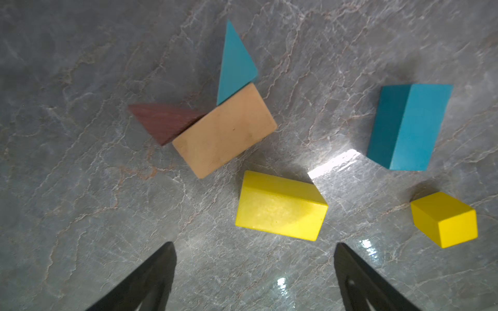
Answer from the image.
The lateral and vertical move bringing the gripper in line with the tan bar @ 224,130 is 0.6 inches left and 2.1 inches up.
The teal bar @ 409,126 is located 4.5 inches from the end effector's fingertips.
Going by the hand-eye camera, the hand must shift toward the teal triangle @ 234,65 up.
From the end effector fingertips to the maroon triangle @ 164,122 it is 3.3 inches.
For a straight-on approach to the yellow bar @ 280,206, shift the end effector 0.7 inches right and 0.4 inches up.
Straight-line range from the fingertips to the yellow cube: 5.5 inches.
The sideways correction needed to align the end effector with the teal triangle @ 234,65 is 0.4 inches left.
